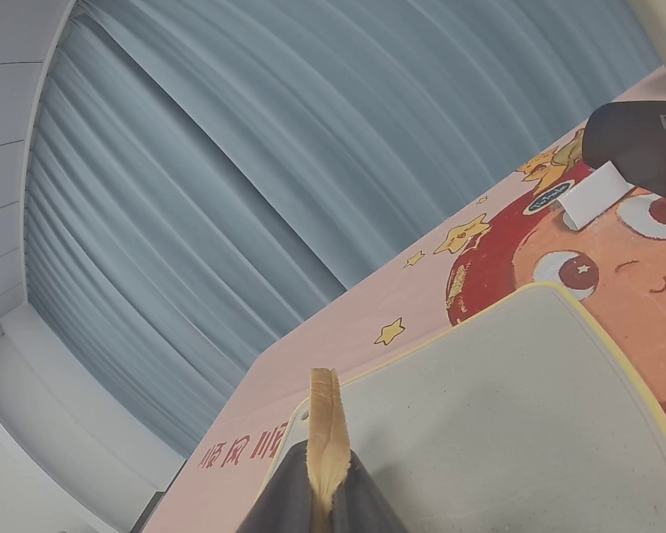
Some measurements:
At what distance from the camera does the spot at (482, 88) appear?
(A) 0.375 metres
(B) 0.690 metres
B
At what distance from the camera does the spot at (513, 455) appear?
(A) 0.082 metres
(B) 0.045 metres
A
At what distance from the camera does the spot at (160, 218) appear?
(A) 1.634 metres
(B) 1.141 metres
B
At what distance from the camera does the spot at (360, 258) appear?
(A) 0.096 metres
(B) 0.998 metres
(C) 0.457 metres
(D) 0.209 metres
B
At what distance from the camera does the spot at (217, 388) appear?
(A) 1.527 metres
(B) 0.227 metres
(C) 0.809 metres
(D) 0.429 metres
A
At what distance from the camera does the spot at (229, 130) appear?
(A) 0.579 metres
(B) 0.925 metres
B
